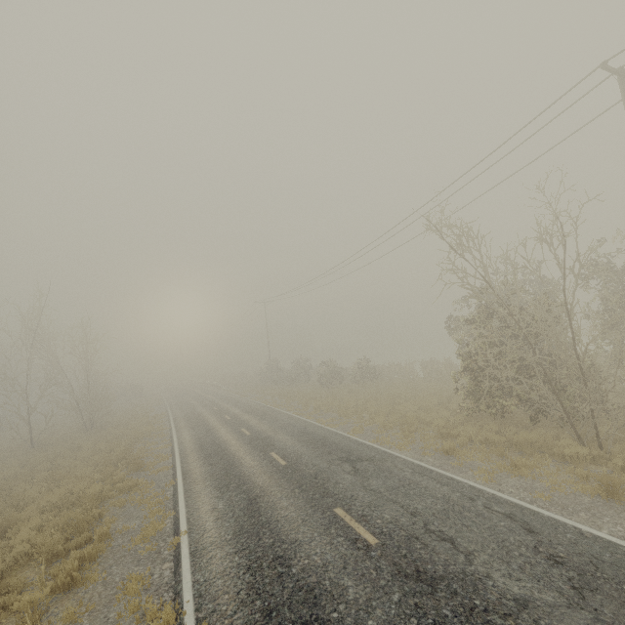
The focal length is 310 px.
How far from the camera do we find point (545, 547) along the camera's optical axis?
18.9 ft

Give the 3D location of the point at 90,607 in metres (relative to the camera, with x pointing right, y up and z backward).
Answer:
(-4.46, -5.93, -6.27)

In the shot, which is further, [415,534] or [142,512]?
[142,512]

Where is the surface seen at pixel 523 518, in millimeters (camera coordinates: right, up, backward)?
(4556, -4430, -6734)

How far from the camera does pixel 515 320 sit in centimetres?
1055

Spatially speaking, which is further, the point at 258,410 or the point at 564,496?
the point at 258,410

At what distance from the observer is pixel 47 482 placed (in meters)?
14.5

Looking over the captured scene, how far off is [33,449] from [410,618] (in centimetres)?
2650

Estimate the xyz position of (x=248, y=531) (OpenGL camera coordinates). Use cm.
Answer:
(-159, -544, -775)

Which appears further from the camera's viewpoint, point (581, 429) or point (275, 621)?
point (581, 429)

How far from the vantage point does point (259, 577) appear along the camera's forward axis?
612 cm

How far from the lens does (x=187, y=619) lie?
5477 mm

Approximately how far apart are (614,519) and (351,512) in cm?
557

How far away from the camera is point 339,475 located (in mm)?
10133

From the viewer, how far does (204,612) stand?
5539 millimetres

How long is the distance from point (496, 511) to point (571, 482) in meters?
2.69

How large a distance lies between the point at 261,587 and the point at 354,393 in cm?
2055

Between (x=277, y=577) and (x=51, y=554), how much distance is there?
667cm

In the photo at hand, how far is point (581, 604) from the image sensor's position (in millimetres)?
4531

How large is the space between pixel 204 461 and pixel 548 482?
1250 cm

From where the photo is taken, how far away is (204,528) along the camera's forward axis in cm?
830

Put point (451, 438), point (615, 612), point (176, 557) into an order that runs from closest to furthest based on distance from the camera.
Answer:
point (615, 612) < point (176, 557) < point (451, 438)

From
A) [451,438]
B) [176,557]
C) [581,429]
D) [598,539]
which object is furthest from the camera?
[451,438]
